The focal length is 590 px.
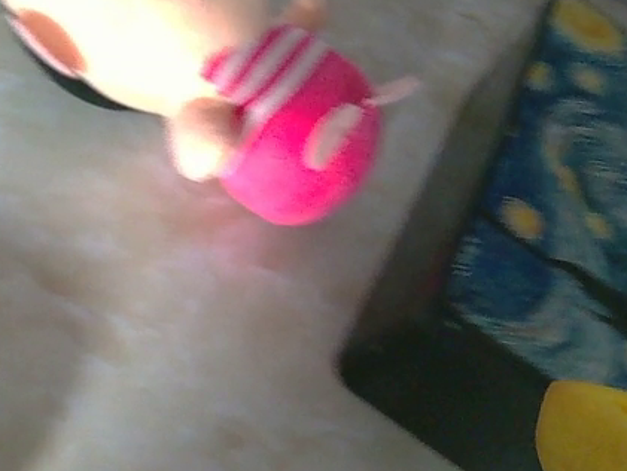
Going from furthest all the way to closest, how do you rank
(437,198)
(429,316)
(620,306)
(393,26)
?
(393,26), (437,198), (620,306), (429,316)

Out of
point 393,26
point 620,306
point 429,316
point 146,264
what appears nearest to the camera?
point 429,316

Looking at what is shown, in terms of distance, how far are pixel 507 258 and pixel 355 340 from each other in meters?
0.074

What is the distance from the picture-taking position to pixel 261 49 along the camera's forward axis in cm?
24.0

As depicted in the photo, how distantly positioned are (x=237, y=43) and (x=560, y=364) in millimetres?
167

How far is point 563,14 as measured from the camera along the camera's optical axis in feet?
1.051

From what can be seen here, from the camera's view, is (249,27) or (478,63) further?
(478,63)

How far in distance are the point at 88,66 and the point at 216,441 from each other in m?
0.156

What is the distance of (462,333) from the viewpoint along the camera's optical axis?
19.7cm

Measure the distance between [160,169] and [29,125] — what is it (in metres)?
0.064

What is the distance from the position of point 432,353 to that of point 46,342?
144 mm

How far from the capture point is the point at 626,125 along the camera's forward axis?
0.949 feet

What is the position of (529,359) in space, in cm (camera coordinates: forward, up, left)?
(20.0, -4.0, -6.9)

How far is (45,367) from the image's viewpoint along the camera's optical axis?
21.5 cm

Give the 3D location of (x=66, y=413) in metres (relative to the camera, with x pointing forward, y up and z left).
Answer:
(0.211, -0.066, 0.091)

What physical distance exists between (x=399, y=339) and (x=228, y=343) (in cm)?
7.5

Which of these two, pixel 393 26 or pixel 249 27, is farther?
pixel 393 26

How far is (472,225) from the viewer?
0.218 metres

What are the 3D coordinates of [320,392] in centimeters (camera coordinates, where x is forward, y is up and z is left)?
(25.7, -6.7, -0.3)

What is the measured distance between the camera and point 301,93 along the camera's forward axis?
23.9 centimetres

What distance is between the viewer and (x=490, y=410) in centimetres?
22.1

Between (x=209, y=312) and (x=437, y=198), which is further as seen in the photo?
(x=437, y=198)

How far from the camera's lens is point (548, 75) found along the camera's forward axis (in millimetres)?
285
